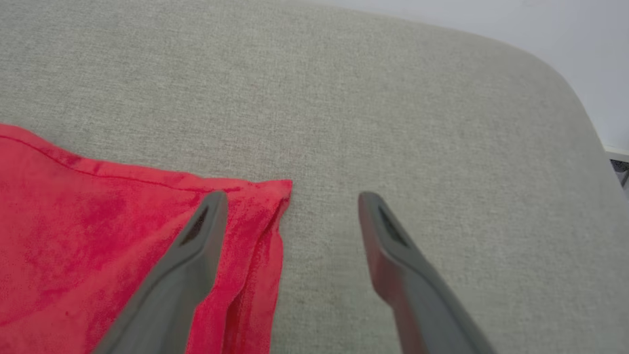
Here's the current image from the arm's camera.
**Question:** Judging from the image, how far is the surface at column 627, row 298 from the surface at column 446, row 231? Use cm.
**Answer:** 13.1cm

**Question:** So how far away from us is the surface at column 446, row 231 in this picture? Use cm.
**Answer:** 20.6cm

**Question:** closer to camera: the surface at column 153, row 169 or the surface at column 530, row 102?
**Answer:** the surface at column 153, row 169

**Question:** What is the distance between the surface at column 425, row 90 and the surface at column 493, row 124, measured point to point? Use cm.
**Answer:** 5.9cm

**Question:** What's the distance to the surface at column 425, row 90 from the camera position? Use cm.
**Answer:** 26.8cm

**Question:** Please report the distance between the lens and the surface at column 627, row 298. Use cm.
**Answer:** 21.8cm

